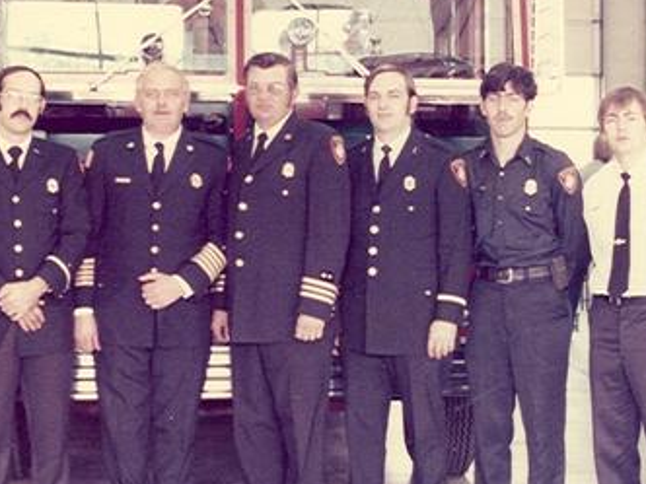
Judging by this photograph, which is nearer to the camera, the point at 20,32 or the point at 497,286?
the point at 497,286

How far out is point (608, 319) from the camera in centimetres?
564

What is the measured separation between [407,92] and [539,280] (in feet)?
2.65

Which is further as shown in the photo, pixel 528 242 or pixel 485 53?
pixel 485 53

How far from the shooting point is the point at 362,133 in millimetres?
7116

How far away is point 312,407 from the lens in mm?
5844

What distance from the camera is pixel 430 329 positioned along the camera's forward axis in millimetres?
5787

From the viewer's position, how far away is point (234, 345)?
587 cm

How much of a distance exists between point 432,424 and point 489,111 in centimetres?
112

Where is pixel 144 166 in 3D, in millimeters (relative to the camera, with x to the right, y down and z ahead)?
(-623, -266, 5833)

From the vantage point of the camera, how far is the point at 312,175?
579 centimetres

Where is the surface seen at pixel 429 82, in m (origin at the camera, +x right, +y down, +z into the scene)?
(0.44, -0.66, 6.86)

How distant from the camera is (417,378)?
582 centimetres

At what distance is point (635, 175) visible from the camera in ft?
18.5

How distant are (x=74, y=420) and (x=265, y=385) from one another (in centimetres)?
448

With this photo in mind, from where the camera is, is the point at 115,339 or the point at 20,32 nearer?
the point at 115,339

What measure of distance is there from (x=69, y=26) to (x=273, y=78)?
153 centimetres

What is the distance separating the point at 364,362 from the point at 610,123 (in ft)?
3.91

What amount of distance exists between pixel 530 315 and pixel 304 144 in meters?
0.98

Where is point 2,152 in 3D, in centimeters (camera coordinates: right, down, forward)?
(-110, -31, 574)

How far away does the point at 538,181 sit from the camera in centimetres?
574
